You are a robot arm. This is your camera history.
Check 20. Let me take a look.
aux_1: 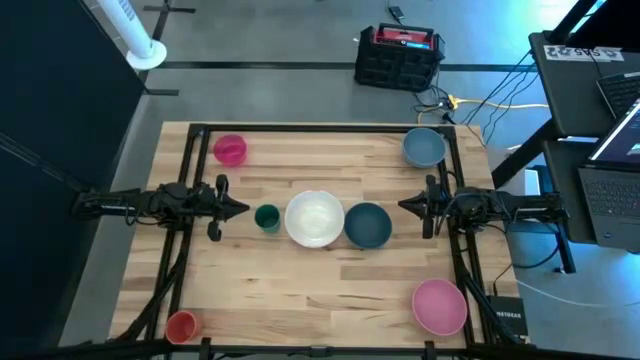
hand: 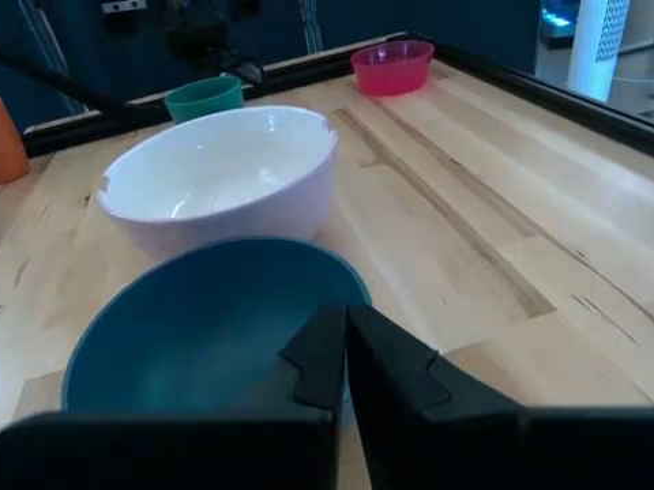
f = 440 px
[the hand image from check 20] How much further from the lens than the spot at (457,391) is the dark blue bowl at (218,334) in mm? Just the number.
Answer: 211
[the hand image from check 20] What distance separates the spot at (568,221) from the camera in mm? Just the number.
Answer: 348
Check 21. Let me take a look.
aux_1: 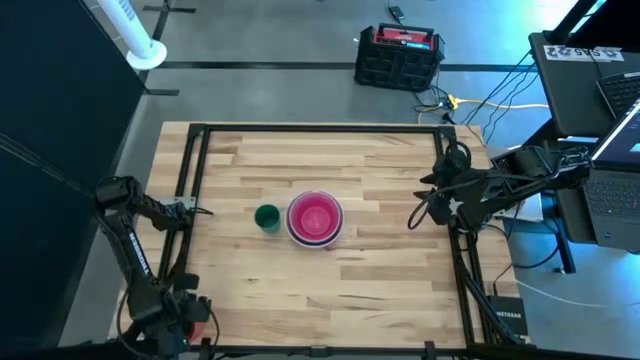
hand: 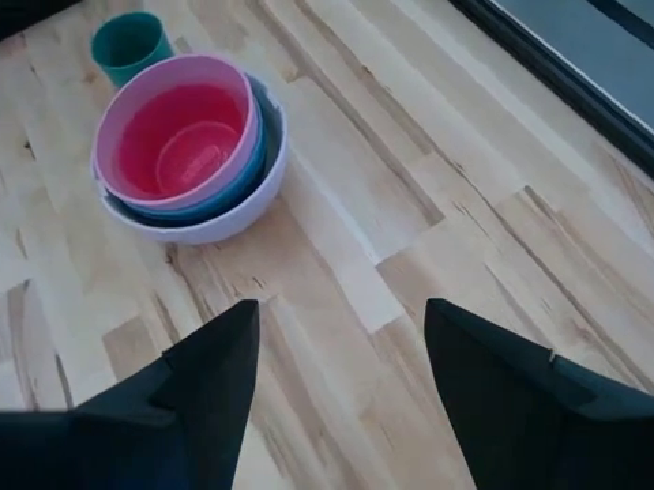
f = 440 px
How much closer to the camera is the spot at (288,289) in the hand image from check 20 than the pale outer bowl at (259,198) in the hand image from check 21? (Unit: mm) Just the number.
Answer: 99
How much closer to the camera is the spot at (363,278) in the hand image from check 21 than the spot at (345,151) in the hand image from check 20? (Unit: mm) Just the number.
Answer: 84
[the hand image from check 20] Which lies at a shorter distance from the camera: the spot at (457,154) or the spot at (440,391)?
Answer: spot at (440,391)
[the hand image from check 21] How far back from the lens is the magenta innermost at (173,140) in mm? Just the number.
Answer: 438
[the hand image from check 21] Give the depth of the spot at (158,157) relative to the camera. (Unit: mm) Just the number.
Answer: 435
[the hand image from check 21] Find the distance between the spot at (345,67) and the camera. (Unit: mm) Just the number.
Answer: 528
